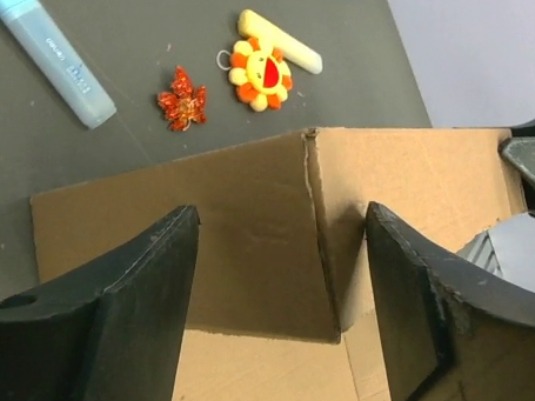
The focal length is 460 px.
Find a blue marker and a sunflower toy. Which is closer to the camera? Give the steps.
Blue marker: pixel (34, 32), depth ≈ 25.3 cm
Sunflower toy: pixel (259, 73), depth ≈ 39.2 cm
Comparison: 25.3 < 39.2
Closer to the camera: blue marker
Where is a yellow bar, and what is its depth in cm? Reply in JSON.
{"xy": [279, 40], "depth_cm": 43.2}
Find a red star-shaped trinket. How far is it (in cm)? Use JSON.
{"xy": [181, 100], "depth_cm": 33.3}
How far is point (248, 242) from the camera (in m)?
0.145
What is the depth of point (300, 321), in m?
0.132
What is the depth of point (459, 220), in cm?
22.2
